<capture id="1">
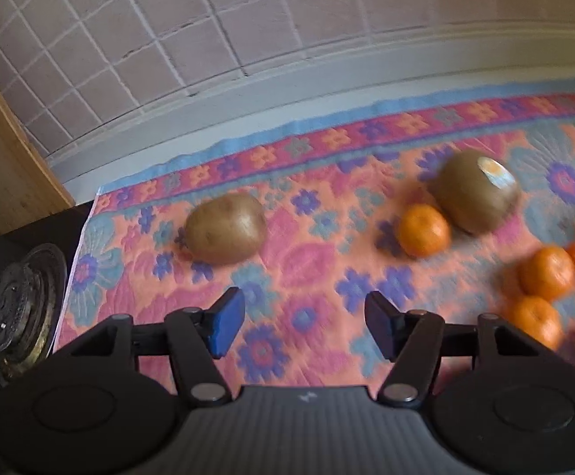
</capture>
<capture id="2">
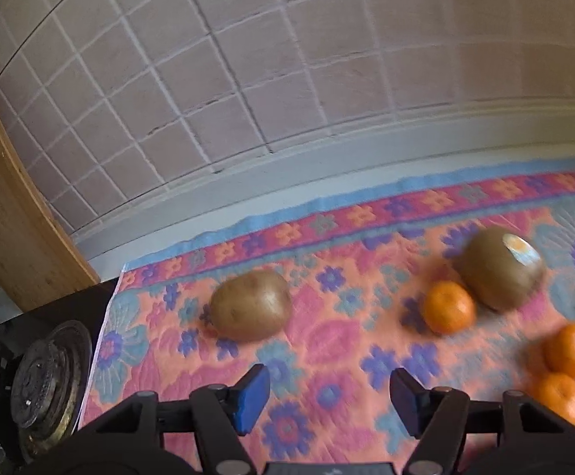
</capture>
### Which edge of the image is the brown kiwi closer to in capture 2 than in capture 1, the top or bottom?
bottom

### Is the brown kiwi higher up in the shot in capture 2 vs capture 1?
no

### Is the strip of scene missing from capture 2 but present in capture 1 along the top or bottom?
bottom

